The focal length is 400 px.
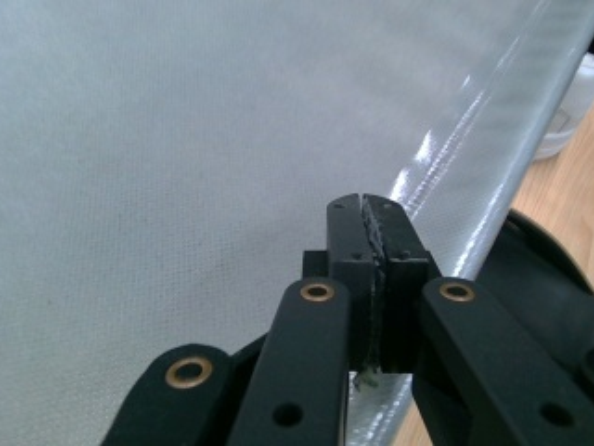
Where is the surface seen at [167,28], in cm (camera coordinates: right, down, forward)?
(-5.0, -7.5, 15.9)

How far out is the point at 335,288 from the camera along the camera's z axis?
0.238 ft

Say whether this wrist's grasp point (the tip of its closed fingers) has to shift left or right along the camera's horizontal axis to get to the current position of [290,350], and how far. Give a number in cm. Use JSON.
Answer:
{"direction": "left", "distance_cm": 1.8}

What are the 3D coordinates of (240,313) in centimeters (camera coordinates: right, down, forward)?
(-1.4, 2.3, 10.4)

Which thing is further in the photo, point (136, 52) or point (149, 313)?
point (136, 52)

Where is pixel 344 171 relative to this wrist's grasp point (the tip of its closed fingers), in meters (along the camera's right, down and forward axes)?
(0.000, -0.019, 0.026)

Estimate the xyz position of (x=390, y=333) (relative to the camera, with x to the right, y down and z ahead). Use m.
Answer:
(0.019, 0.023, 0.081)

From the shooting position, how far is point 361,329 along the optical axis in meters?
0.08

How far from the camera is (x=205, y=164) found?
13.6 centimetres

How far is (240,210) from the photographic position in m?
0.13

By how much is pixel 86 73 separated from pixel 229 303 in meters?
0.10

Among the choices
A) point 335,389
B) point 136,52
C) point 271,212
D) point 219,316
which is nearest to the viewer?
point 335,389

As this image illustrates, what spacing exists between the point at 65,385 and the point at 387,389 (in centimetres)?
8.1

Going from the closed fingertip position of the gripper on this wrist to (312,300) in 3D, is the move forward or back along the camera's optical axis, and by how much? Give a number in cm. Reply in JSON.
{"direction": "back", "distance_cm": 4.1}

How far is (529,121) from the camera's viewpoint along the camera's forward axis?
133 millimetres

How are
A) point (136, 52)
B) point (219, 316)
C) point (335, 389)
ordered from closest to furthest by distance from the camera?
point (335, 389)
point (219, 316)
point (136, 52)

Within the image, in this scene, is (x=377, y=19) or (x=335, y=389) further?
(x=377, y=19)

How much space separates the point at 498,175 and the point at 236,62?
0.336 feet

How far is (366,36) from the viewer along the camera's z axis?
163mm

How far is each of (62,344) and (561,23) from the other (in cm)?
21.6

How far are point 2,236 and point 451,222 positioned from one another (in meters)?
0.13

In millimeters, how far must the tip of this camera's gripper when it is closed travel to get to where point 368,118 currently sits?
55

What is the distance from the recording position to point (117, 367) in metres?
0.11

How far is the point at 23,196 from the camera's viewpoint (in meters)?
0.13

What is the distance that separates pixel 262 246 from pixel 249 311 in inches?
1.03

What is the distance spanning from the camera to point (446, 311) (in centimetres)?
6.5

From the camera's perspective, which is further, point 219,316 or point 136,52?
point 136,52
